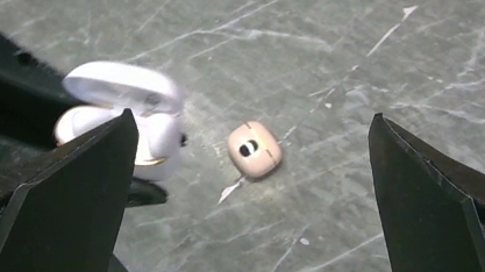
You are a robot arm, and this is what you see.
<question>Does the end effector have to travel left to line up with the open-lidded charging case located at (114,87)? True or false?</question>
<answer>true</answer>
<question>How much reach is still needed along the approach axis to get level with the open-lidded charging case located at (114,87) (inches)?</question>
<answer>1.5</answer>
